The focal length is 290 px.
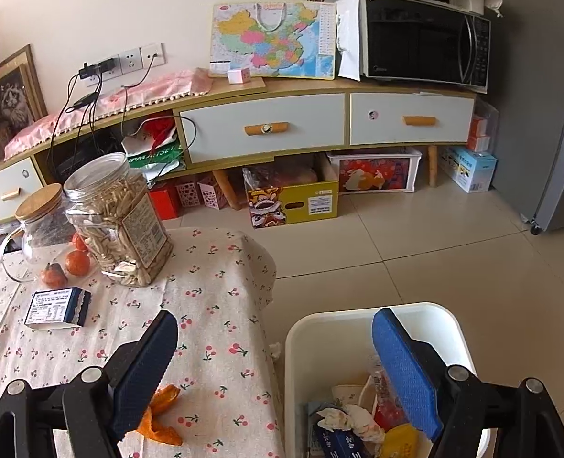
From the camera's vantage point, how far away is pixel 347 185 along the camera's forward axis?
100.6 centimetres

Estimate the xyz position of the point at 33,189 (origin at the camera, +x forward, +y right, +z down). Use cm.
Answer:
(76.4, -87.9, -15.0)

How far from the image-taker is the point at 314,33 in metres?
0.797

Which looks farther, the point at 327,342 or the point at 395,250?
the point at 395,250

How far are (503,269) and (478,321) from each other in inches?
9.32

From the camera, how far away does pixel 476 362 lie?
1.644 feet

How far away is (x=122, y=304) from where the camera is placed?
316mm

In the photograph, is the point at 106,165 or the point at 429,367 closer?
the point at 429,367

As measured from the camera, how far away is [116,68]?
84.2cm

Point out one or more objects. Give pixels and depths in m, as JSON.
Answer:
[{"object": "wooden lid", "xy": [39, 202], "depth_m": 0.296}, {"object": "orange peel", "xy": [161, 433], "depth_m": 0.183}, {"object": "small blue box", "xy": [57, 308], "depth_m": 0.289}, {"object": "cherry-print tablecloth", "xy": [213, 304], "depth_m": 0.317}, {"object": "crumpled white tissue", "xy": [353, 416], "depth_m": 0.381}, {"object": "white trash bin", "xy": [444, 318], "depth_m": 0.329}]

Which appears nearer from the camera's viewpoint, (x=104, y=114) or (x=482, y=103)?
(x=104, y=114)

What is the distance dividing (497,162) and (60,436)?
140.0 cm

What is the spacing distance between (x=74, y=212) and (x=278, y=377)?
298 millimetres

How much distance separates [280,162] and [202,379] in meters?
0.836

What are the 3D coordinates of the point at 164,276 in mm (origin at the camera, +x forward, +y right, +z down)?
(347, -148, 59)

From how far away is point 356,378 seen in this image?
1.450 feet

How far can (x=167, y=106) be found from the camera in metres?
0.724

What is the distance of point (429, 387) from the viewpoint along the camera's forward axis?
66mm
